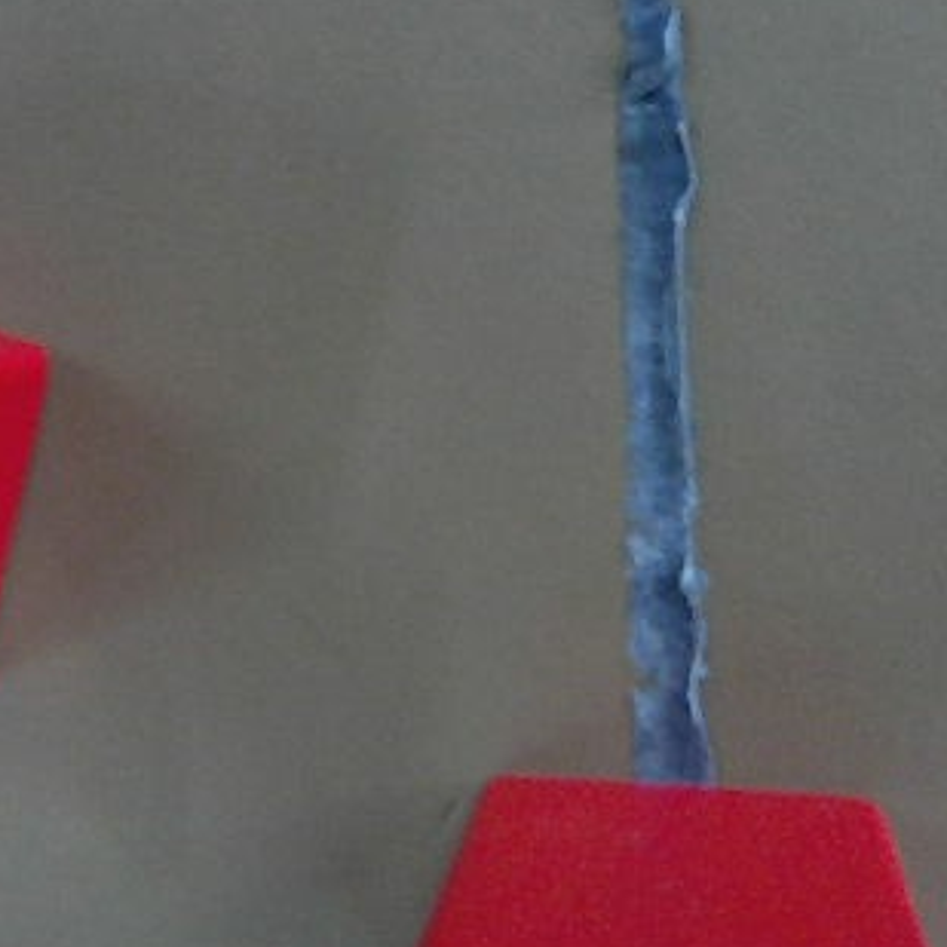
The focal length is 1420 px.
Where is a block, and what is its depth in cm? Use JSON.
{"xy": [617, 920], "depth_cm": 14.0}
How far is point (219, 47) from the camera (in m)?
0.182
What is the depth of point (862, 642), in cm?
17.4
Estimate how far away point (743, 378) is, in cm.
17.4
